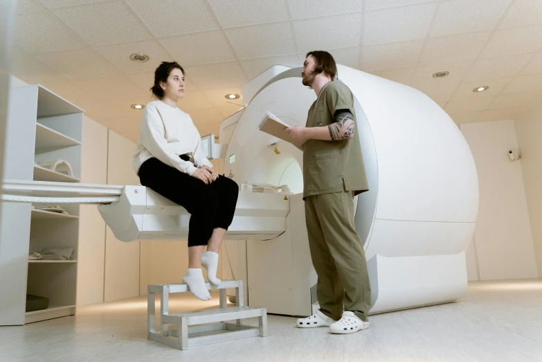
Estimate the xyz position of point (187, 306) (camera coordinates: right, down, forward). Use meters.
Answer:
(-0.66, 0.98, 3.57)

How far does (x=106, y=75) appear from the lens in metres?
4.11

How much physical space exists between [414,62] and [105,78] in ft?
9.29

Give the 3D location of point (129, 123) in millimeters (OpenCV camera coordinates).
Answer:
(-1699, -687, 5445)

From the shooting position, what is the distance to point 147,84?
435cm

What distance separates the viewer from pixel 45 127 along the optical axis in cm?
311

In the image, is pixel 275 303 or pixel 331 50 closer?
pixel 275 303

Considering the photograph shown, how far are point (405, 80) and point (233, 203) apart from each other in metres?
3.03

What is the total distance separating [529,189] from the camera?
223 inches

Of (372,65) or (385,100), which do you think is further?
(372,65)

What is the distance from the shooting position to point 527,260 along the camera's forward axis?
18.5ft

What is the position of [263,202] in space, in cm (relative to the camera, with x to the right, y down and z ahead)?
(-4, 12, 255)

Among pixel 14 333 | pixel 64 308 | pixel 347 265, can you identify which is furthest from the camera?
pixel 64 308

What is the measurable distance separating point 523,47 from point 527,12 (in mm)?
614

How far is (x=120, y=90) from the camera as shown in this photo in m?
4.46

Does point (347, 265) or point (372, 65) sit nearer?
point (347, 265)

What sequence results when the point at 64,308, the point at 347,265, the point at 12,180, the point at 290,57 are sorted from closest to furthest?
the point at 12,180
the point at 347,265
the point at 64,308
the point at 290,57

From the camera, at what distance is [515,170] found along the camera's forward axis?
5887mm

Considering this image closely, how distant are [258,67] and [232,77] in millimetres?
326

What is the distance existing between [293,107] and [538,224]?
4.20 m

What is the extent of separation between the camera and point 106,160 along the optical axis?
5.26m

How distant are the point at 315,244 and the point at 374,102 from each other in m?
0.93

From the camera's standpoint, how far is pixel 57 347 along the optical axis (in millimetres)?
1921
